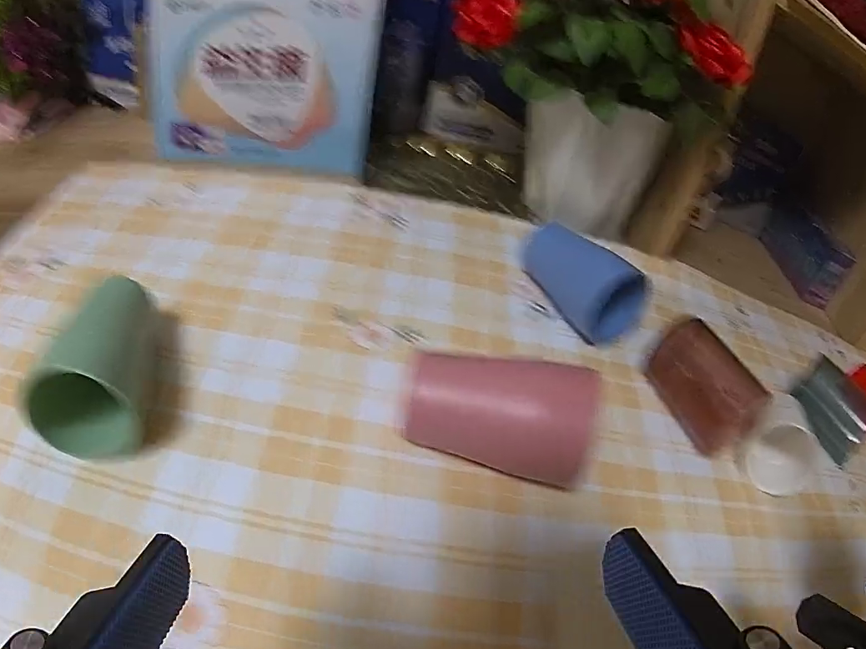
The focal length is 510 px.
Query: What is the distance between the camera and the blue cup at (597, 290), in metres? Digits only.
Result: 0.358
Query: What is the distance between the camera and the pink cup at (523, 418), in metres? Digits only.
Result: 0.262
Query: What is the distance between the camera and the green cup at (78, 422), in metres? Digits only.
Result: 0.266
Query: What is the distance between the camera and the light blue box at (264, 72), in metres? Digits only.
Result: 0.489
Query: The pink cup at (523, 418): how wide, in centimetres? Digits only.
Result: 6.2
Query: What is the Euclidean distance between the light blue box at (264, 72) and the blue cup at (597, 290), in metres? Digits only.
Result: 0.432
